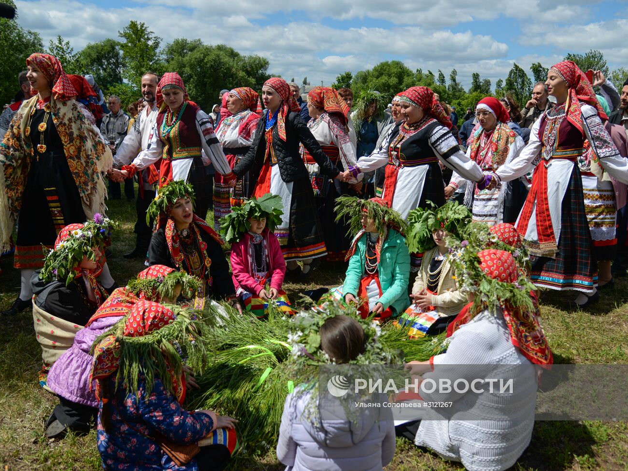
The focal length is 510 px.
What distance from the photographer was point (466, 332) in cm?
248

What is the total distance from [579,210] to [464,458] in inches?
117

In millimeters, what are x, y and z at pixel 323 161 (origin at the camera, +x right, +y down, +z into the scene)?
(97, -746, 5171)

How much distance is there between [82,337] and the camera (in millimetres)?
2761

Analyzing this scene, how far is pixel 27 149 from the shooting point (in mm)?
4574

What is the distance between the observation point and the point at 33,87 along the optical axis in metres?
4.51

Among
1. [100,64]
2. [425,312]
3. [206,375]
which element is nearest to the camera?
[206,375]

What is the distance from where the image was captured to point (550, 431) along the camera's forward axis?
9.62 ft

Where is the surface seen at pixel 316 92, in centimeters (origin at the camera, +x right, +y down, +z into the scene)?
(3, -169, 605)

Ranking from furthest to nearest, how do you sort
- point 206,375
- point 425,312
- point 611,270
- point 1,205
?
point 611,270 → point 1,205 → point 425,312 → point 206,375

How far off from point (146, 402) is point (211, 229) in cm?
208

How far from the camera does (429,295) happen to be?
362 centimetres

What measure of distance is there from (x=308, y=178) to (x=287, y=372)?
11.4 feet

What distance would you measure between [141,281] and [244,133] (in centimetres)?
407

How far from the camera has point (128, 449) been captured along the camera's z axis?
2346mm

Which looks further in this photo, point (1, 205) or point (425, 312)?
point (1, 205)

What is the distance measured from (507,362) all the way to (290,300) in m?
2.87

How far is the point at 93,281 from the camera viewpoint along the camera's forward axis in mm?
3425

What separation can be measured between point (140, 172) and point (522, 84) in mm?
29927

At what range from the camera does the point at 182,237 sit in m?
4.05

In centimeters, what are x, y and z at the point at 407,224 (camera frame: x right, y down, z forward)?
(77, -9, 423)

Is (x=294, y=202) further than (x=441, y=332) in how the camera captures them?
Yes

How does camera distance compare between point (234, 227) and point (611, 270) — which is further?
point (611, 270)
